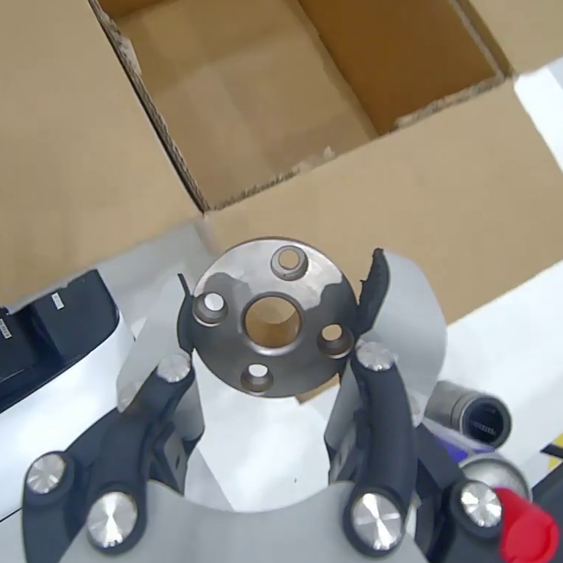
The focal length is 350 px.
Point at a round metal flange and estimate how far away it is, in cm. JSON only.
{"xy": [286, 285], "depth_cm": 11.2}
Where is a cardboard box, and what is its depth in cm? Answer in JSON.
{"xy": [306, 73], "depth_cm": 38.6}
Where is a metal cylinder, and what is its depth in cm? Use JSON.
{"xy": [481, 417], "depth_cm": 30.1}
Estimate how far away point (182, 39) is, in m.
0.377
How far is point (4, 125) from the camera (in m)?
0.191
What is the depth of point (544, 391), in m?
0.373
